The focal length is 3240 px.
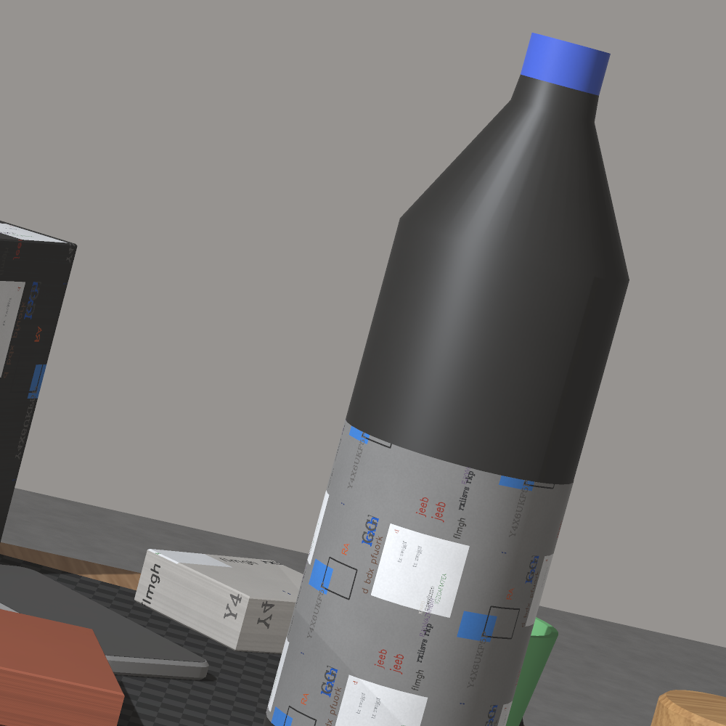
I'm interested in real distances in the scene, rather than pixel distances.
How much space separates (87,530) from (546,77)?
14.958 feet

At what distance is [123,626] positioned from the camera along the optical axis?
4.786 ft

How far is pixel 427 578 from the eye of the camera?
116.7 cm

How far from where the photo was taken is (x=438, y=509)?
3.822ft

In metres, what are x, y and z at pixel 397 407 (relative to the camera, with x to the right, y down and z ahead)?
(0.012, 0.016, 1.171)

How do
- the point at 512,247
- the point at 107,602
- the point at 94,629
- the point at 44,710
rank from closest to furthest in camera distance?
the point at 512,247 → the point at 44,710 → the point at 94,629 → the point at 107,602

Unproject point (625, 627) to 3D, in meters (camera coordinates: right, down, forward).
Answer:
(0.501, 0.505, 6.187)

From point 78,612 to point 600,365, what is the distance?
1.210ft

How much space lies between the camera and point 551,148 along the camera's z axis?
117.2 centimetres

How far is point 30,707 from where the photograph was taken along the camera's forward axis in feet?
4.121

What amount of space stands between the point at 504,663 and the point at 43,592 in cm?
35.9

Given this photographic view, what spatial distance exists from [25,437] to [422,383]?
17.14 inches

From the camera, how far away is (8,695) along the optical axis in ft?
4.113

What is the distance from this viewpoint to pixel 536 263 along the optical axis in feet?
3.791

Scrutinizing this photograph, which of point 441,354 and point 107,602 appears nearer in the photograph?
point 441,354

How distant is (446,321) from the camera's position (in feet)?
3.812

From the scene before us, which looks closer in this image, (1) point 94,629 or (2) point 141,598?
(1) point 94,629
